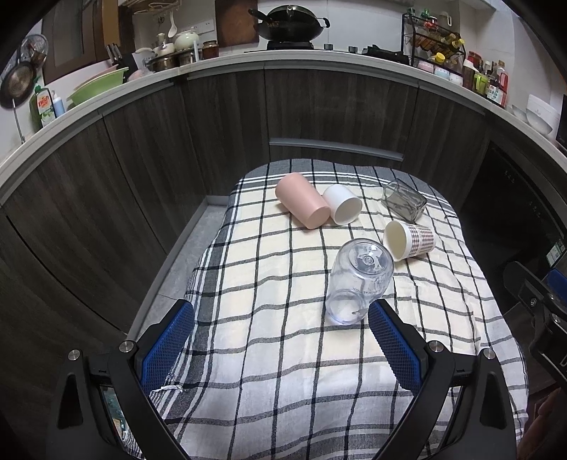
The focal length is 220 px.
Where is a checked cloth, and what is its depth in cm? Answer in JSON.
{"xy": [270, 380], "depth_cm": 23.6}
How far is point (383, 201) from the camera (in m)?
0.475
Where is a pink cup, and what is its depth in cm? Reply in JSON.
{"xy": [296, 192], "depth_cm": 40.9}
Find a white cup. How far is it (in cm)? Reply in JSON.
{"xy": [345, 205], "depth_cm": 39.6}
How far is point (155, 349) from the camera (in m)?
0.065
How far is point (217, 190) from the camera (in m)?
1.137
